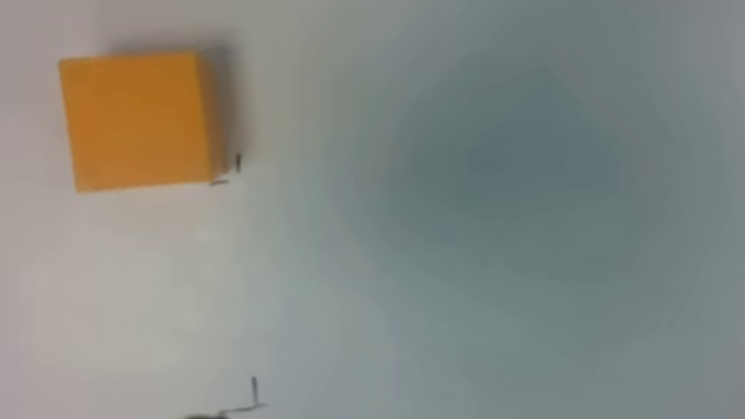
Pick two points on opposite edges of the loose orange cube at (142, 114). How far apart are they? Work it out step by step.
Physical size: about 3.9 cm
Endpoints: (137, 54), (148, 185)
Size in the image = sqrt((148 - 137)^2 + (185 - 54)^2) = 131 px
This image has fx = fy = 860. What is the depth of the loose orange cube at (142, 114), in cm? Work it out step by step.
Depth = focal length * physical size / size in the image = 860 * 3.9 / 131 = 25.6 cm
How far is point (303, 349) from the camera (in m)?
0.311
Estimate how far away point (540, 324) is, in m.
0.320
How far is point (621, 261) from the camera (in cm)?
32.2
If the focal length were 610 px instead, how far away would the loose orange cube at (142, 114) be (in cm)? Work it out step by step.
Depth = focal length * physical size / size in the image = 610 * 3.9 / 131 = 18.2 cm
